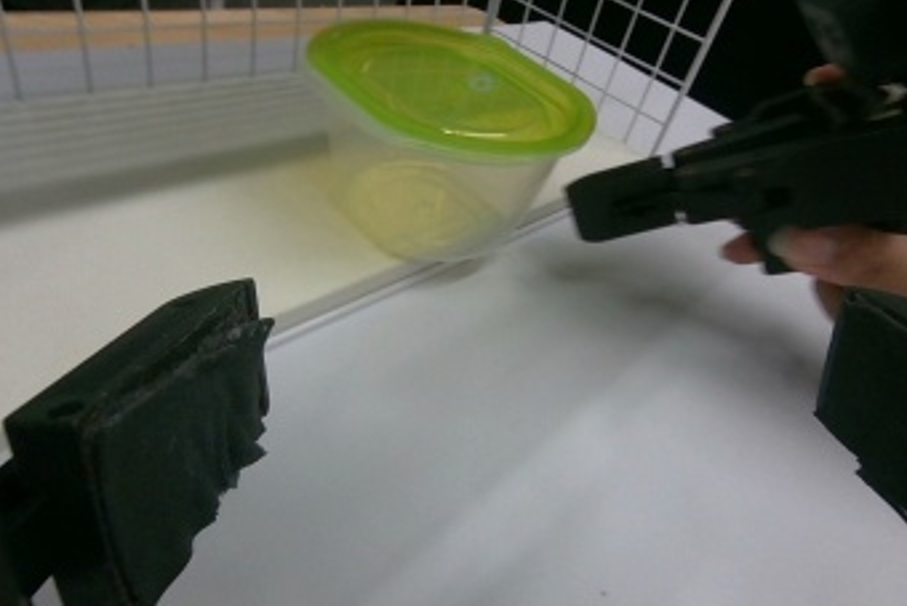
[request] How wide is the container at (436, 193) from the gripper's point of view, in inches? Round it. Write numbers in words.
[reply] four inches
[request] Tell me how far into the scene the container at (436, 193) sits, measured from the camera. (Unit: inches) Round it. Write numbers in words.
[reply] eight inches
